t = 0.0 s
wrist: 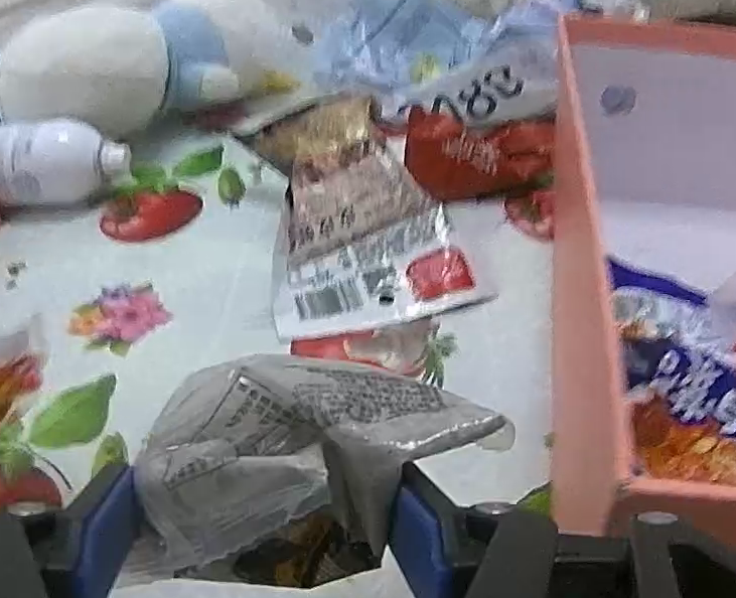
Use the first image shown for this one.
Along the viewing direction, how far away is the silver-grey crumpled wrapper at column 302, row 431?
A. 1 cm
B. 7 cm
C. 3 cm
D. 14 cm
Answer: D. 14 cm
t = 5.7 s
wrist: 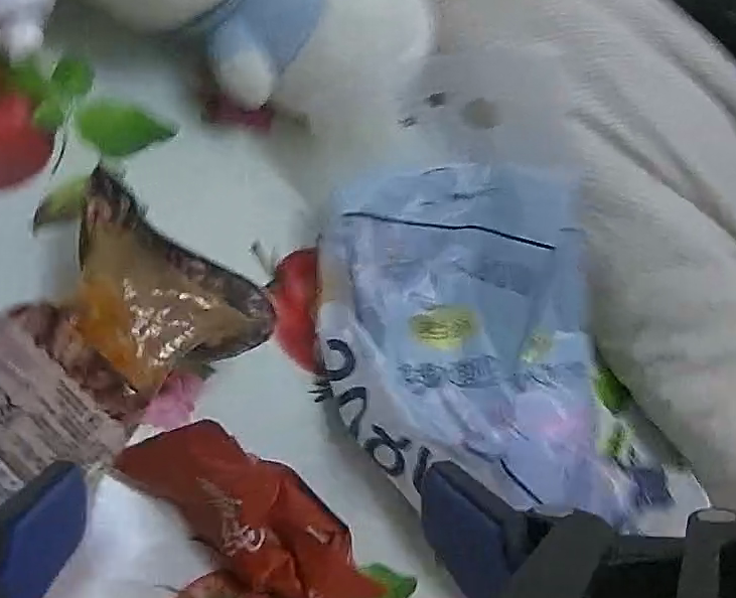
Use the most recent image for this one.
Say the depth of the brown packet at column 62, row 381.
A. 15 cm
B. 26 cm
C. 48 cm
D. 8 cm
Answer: B. 26 cm
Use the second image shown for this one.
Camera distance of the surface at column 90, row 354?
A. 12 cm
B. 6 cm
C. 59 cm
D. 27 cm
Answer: D. 27 cm
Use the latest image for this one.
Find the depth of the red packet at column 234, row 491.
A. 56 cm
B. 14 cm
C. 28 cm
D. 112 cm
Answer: C. 28 cm
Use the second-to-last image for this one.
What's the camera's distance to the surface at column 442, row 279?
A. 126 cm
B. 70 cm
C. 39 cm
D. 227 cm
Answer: C. 39 cm
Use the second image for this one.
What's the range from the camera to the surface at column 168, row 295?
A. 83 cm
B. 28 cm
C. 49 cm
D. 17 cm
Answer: B. 28 cm
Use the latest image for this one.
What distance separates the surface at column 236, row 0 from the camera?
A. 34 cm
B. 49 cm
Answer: A. 34 cm
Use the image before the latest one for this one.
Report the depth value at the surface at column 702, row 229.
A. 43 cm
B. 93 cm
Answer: A. 43 cm
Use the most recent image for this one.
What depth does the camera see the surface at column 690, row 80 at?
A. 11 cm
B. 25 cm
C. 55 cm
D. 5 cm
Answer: C. 55 cm
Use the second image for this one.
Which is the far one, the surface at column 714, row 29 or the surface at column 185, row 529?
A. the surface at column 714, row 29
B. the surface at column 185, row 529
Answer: A. the surface at column 714, row 29
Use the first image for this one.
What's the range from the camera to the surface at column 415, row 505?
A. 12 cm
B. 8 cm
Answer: A. 12 cm
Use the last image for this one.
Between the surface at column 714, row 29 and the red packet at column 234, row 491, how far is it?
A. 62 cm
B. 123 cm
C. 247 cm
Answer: A. 62 cm
